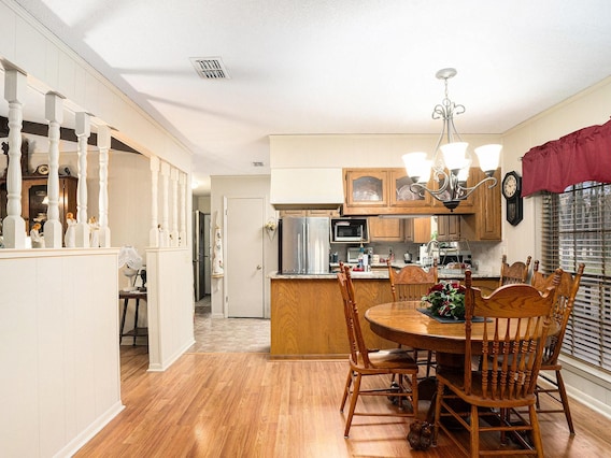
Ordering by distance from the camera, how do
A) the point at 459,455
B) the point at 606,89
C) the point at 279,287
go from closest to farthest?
1. the point at 459,455
2. the point at 606,89
3. the point at 279,287

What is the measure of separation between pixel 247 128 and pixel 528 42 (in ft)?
8.70

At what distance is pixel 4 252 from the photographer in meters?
1.85

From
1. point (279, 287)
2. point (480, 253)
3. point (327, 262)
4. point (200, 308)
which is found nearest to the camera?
point (279, 287)

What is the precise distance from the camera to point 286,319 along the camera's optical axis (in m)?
4.30

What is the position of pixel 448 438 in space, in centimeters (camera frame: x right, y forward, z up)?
(92, 259, -135)

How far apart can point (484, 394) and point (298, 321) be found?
7.96ft

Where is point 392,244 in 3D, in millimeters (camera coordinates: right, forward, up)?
(1418, 6563, -257)

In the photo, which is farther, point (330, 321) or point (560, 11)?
point (330, 321)

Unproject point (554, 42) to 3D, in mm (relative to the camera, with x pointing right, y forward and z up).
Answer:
(1542, 2510, 1158)

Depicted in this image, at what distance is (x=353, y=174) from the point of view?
463 cm

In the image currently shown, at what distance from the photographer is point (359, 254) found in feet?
21.2

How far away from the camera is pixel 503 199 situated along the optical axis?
457 cm

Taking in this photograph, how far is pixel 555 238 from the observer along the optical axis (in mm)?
3789

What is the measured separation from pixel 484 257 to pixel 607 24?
3.14m

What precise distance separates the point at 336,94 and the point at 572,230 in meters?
2.37

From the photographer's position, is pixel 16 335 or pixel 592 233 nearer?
pixel 16 335

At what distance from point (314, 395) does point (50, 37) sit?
3.11 m

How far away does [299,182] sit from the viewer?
15.0 feet

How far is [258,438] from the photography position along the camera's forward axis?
2.56 m

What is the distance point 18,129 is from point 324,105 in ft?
7.78

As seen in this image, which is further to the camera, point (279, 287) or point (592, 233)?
point (279, 287)

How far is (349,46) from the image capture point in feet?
8.28
